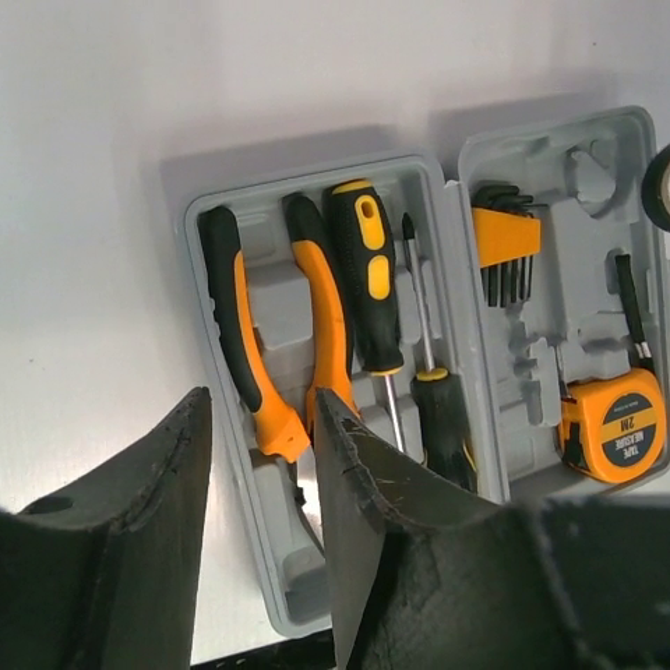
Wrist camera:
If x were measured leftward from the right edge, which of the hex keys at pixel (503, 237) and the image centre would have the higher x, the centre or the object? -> The centre.
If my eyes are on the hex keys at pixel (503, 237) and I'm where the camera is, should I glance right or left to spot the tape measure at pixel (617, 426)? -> Right.
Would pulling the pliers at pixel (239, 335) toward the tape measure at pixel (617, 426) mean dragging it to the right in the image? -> Yes.
